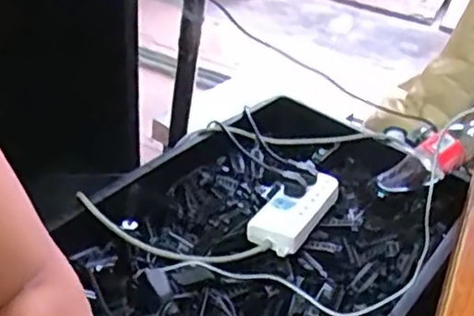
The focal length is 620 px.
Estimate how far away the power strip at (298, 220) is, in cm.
90.7
